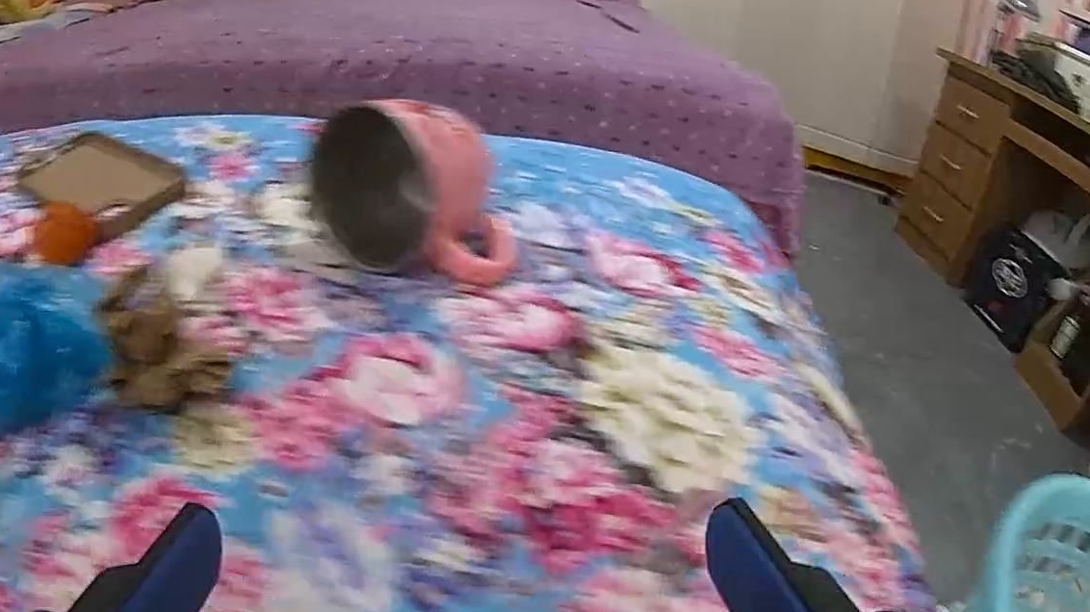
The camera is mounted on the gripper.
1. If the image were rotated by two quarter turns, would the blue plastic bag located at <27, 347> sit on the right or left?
right
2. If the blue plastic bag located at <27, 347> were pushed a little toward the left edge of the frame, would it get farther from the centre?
yes
